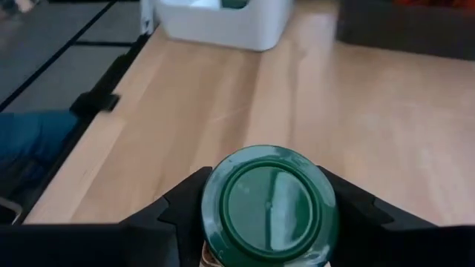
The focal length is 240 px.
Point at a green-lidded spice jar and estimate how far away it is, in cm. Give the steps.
Pixel: (269, 211)
Edge pixels: (201, 206), (336, 206)
Apparent size = 336 − 201 = 135 px
Actual size ≈ 4.3 cm
Distance from the camera = focal length × actual size / apparent size = 240 × 4.3 / 135 = 7.6 cm
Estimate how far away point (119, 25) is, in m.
2.094
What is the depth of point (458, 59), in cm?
28.1
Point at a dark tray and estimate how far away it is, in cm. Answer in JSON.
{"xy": [423, 30], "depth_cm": 27.0}
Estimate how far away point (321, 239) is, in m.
0.072
